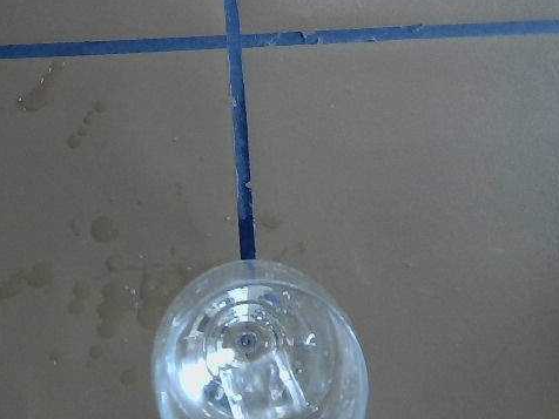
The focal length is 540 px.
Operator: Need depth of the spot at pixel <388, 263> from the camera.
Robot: 0.37 meters.
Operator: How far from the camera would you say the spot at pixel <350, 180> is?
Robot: 0.38 meters.
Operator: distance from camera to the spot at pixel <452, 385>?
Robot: 0.37 meters.
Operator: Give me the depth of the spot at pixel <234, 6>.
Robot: 0.38 meters.
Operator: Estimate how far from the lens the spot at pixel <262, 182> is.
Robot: 0.37 meters.
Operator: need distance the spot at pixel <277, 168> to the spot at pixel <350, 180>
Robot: 0.05 meters.
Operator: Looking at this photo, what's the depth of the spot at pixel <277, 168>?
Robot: 0.37 meters.
